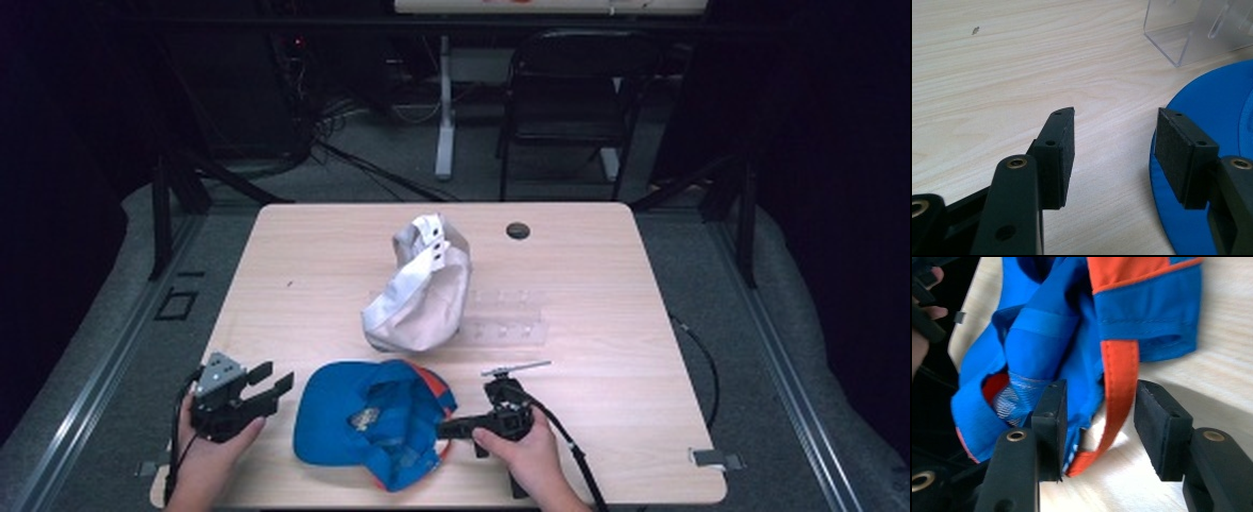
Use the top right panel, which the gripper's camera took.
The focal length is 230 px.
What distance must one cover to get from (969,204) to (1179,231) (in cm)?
11.2

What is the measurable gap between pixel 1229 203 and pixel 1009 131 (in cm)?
15.2

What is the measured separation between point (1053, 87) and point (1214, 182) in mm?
159

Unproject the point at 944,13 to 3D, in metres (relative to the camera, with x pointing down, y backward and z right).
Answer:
(-0.133, -0.278, -0.159)

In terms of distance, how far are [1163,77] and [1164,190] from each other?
0.118 meters

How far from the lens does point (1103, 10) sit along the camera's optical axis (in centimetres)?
28.6

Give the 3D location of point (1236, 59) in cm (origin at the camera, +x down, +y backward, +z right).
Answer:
(-7.1, -22.9, 16.1)

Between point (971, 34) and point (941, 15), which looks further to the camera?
point (941, 15)

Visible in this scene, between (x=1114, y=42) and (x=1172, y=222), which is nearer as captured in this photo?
(x=1172, y=222)

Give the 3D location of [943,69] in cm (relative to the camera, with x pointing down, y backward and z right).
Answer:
(-5.3, -22.0, -12.7)

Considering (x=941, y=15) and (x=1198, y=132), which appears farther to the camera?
(x=941, y=15)

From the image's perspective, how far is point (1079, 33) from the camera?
255 mm

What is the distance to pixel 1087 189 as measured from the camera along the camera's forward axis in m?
0.149

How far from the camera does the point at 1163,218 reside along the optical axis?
5.17 inches

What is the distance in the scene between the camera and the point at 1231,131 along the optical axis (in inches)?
5.77

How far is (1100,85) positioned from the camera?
8.14 inches

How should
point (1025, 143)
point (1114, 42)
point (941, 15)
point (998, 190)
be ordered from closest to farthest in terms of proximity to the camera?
point (998, 190) → point (1025, 143) → point (1114, 42) → point (941, 15)

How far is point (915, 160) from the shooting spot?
163 millimetres

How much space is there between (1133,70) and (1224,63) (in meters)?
0.097

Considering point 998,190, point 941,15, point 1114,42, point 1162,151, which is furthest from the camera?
point 941,15

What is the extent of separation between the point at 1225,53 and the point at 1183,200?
217mm

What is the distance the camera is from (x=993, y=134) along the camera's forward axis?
0.176 metres

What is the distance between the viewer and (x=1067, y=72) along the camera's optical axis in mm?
217
